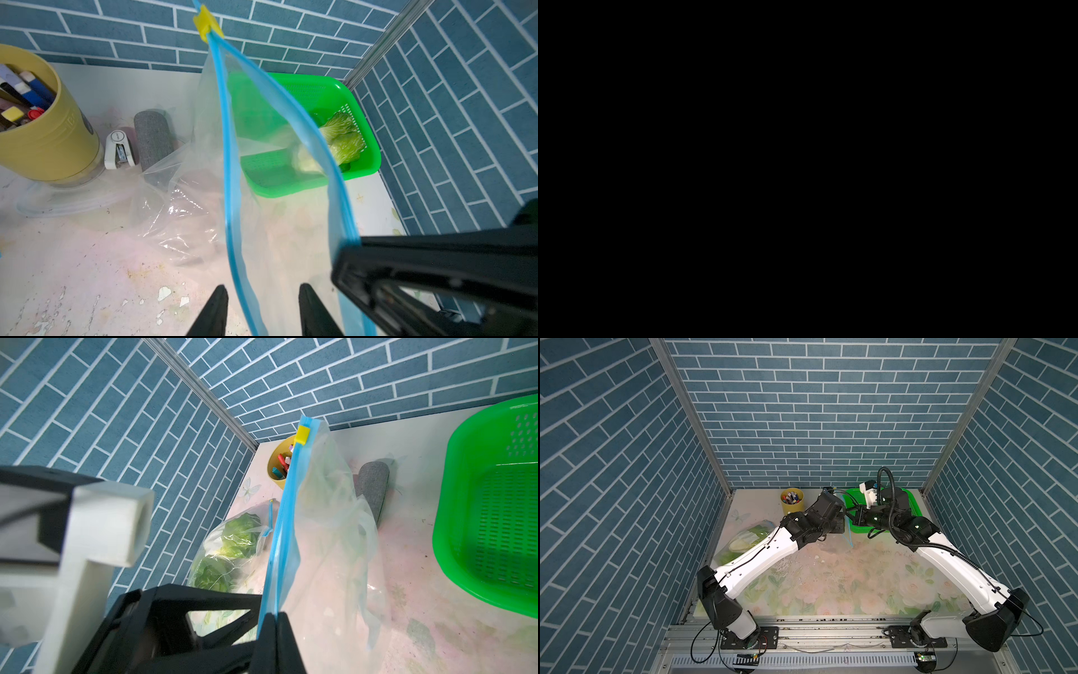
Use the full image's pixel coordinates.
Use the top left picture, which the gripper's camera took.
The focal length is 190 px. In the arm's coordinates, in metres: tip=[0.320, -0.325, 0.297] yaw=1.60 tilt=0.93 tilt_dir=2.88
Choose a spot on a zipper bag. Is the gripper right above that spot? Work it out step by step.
Zipper bag: pixel (276, 210)
Where the gripper would land: (205, 272)
Error right in the picture: about 0.143 m
Error up in the picture: about 0.118 m
Picture right, in the arm's axes = (cos(yaw), sin(yaw)) = (cos(1.60), sin(1.60)) = (-0.029, 1.000)
Picture up, in the arm's axes = (-sin(yaw), cos(yaw)) = (-1.000, -0.029)
Move = error right * picture right + error up * picture up = 0.143 * (-0.029, 1.000) + 0.118 * (-1.000, -0.029) = (-0.122, 0.140) m
Target = tip + move = (0.320, -0.325) + (-0.122, 0.140) = (0.198, -0.185) m
Distance to move = sqrt((-0.122)^2 + 0.140^2) = 0.186 m
Lined up (within 0.02 m)? 0.186 >= 0.02, so no
